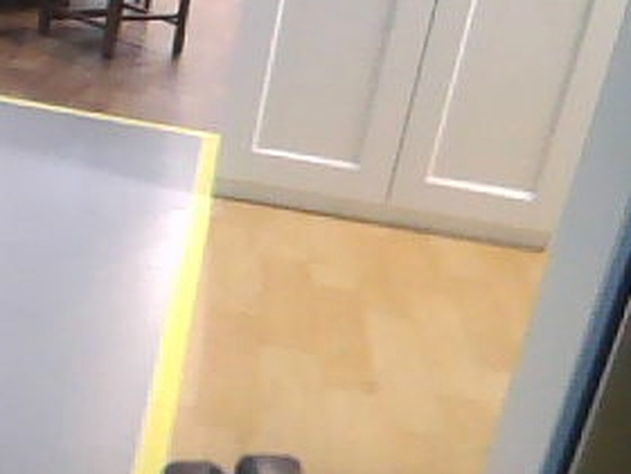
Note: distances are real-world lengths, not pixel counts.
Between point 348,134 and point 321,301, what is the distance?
0.636 meters

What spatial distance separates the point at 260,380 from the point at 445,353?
45.5 centimetres

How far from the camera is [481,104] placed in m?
2.967

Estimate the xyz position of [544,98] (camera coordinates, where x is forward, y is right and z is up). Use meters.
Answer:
(2.972, 0.593, 0.362)

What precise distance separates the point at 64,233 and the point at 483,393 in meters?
1.036

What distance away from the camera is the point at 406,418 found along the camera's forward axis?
6.891 feet

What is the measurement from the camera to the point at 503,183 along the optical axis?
9.994 feet

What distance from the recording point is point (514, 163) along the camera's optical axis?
3.033 m

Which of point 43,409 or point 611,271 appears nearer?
point 611,271

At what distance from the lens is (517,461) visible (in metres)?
1.737

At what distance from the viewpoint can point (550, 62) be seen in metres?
2.934

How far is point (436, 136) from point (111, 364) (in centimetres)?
129.9

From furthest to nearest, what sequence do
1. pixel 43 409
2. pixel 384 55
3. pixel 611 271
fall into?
pixel 384 55, pixel 43 409, pixel 611 271

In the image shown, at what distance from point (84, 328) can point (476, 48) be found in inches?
52.86

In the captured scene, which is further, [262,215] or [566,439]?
[262,215]

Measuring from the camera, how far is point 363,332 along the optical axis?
2403 mm

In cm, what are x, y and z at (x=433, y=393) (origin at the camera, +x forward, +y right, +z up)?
(221.2, 23.2, -31.1)

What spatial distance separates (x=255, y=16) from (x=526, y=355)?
1389 mm

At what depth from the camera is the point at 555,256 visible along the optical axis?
1.728 meters

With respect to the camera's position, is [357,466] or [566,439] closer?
[566,439]

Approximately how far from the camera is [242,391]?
6.837 ft

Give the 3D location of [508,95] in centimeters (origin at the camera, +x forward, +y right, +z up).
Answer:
(296.4, 49.9, 36.8)

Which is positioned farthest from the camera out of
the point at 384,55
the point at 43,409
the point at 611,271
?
the point at 384,55
